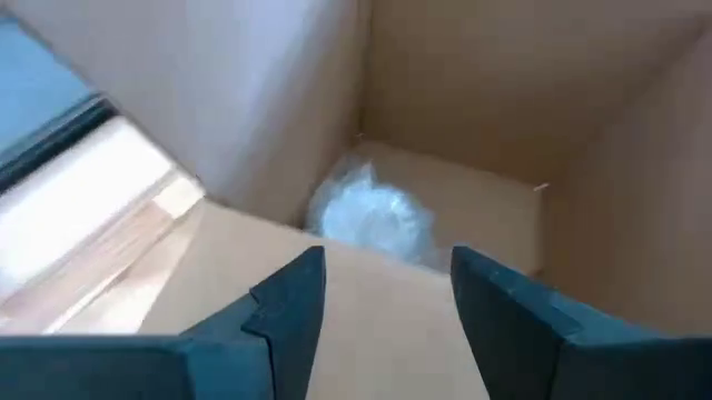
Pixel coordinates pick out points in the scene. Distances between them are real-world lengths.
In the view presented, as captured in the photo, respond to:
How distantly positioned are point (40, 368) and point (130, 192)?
40.5 cm

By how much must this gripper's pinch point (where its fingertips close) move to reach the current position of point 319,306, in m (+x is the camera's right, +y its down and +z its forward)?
(-0.020, 0.008, -0.015)

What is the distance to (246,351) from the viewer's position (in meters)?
0.049

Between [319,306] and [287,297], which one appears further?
[319,306]

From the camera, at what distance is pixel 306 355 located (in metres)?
0.082

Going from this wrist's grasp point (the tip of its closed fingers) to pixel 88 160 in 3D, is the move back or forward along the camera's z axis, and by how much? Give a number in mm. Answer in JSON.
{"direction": "forward", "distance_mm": 285}

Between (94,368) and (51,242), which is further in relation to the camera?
(51,242)

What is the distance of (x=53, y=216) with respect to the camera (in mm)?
360

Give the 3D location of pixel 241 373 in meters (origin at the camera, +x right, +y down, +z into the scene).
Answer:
(-0.016, 0.023, 0.048)

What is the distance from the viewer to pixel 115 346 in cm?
3.4

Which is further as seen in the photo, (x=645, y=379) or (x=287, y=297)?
(x=287, y=297)

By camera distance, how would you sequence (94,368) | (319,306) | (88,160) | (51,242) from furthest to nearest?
1. (88,160)
2. (51,242)
3. (319,306)
4. (94,368)

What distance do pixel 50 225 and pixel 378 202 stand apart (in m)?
0.327

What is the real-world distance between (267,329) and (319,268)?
3.4cm

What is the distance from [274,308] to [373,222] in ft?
0.824

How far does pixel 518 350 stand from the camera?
0.070 meters

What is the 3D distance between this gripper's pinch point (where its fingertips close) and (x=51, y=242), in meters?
0.389

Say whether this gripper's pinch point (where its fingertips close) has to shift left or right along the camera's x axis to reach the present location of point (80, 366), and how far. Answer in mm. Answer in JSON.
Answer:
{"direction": "left", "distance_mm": 37}

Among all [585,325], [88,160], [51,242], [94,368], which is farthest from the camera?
[88,160]

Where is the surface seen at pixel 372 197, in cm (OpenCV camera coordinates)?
(1.2, -0.6, 32.7)

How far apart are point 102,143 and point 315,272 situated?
433mm

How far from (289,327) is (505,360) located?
0.150 ft

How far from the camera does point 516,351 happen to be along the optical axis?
0.071 meters

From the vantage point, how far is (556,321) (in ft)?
0.204

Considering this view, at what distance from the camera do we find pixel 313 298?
0.087m

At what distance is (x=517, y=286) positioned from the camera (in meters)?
0.077

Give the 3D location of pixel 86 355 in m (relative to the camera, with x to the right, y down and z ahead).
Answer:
(-0.026, 0.014, 0.034)
